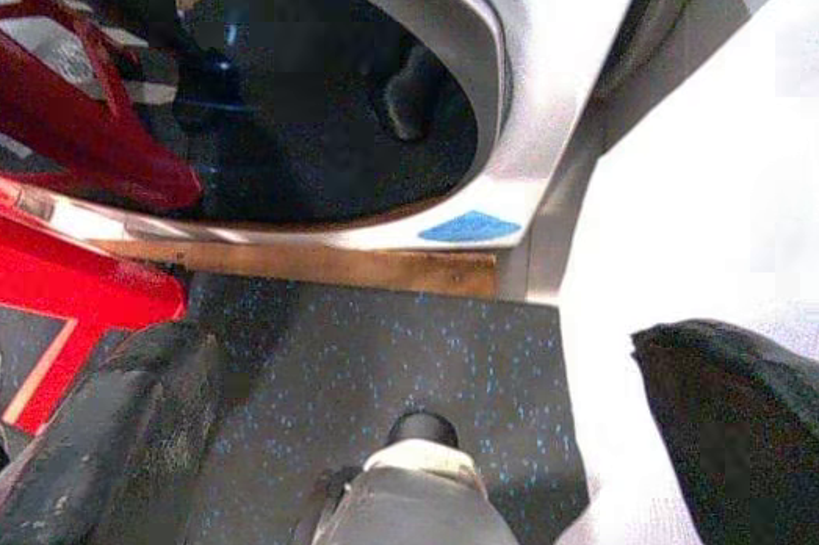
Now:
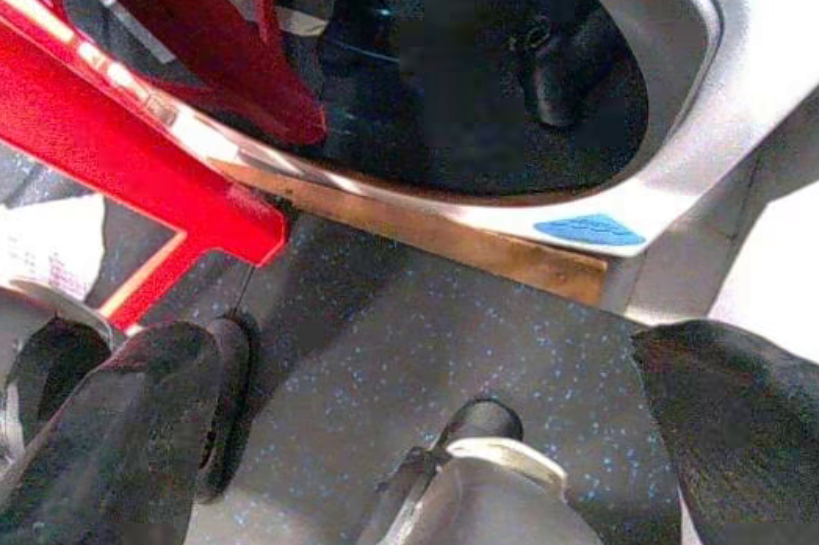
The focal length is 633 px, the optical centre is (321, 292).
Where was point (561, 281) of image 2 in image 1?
[457, 282]
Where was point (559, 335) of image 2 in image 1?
[467, 333]
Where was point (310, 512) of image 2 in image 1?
out of view
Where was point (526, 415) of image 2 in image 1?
[455, 418]
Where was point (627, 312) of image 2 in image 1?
[528, 297]
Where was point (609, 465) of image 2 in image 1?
[543, 446]
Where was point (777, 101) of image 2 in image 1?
[579, 75]
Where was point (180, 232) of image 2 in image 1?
[70, 320]
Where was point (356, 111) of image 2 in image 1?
[224, 164]
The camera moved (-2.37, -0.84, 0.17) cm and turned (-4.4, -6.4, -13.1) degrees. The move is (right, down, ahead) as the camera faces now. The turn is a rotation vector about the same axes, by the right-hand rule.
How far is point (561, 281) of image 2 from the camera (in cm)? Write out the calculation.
Same point in image 1: (457, 282)
Lens distortion: small
Corrected for the turn = (457, 282) rotated by (4.4, 6.4, 13.1) degrees = (537, 273)
Disparity in x = 537 - 561 = -24 px
Pixels from centre = 537 - 321 = 216 px
Depth = (focal length × move right - pixels from centre × move ahead) / disparity = (633 × (-2.37) - 216 × 0.17) / (-24) = (-1500.21 - 36.72) / (-24) = -1536.93 / (-24) = 64.0 cm
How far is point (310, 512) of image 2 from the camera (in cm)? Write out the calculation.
Same point in image 1: out of view, so can't triangulate
Depth by eye ≈ 61.8 cm
